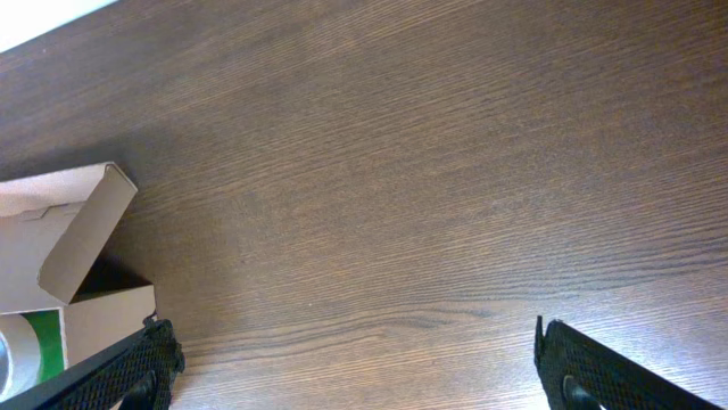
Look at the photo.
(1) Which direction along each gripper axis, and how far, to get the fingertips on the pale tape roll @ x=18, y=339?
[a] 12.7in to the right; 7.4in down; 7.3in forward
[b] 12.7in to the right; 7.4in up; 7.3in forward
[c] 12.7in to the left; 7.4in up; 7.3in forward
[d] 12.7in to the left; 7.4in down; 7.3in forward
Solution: [d]
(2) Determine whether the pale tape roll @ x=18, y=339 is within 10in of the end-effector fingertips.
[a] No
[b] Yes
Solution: [a]
